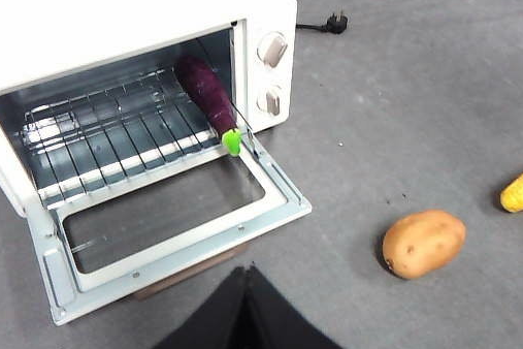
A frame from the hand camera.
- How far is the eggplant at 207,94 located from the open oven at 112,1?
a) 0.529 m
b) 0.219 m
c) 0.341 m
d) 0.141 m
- d)
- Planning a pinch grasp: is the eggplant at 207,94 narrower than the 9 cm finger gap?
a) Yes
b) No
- a)
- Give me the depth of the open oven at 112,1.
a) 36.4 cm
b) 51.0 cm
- b)
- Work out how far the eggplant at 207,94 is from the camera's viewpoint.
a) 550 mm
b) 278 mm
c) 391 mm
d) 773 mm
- a)
